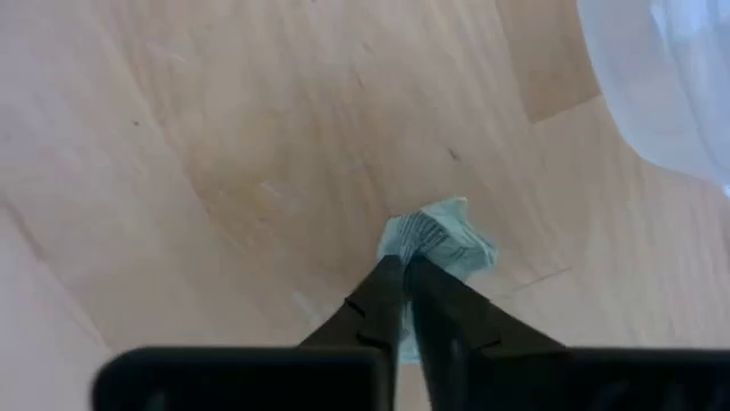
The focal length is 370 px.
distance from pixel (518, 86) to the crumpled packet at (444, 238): 1.7 inches
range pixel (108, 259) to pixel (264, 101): 2.4 inches
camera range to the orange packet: Not found
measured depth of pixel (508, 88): 3.7 inches
